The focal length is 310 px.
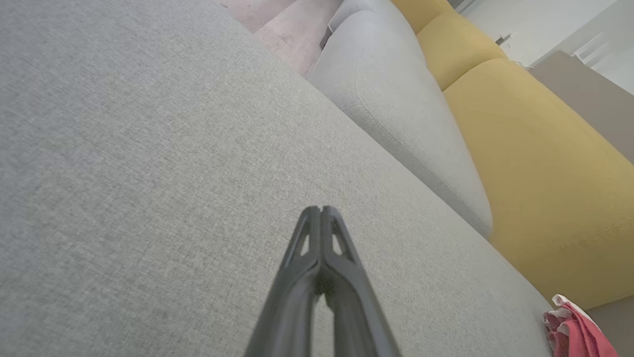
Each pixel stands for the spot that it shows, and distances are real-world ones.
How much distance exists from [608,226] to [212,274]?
0.871m

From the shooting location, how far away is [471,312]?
309 millimetres

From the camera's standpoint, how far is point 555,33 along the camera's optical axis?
66.65 inches

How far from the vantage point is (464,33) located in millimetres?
1853

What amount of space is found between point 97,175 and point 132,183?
0.052 feet

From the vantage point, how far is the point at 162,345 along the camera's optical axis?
12.9 centimetres

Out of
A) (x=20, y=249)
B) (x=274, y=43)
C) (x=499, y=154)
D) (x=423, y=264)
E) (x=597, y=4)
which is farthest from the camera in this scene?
(x=597, y=4)

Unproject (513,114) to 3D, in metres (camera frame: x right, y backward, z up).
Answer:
(0.717, -1.105, 0.233)

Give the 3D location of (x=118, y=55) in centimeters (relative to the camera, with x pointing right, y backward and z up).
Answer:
(-13.2, -20.3, 8.2)

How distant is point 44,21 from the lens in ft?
0.600

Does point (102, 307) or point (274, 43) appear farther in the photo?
point (274, 43)

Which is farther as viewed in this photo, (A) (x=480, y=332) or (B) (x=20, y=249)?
(A) (x=480, y=332)

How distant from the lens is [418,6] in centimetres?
252.7

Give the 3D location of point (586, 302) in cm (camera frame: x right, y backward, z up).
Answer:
(72.0, -76.9, -33.1)

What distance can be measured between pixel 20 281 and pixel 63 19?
0.172m

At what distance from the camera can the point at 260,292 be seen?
170mm

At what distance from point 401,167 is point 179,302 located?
1.208ft

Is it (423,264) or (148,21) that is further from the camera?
(423,264)

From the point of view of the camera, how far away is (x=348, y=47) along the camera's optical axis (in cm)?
93.8

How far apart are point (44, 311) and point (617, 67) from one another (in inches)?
90.20

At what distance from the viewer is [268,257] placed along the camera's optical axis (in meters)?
0.186

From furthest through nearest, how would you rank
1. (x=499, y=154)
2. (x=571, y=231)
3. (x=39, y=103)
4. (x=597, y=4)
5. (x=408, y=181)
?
(x=597, y=4) → (x=499, y=154) → (x=571, y=231) → (x=408, y=181) → (x=39, y=103)

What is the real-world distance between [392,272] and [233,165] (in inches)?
6.22
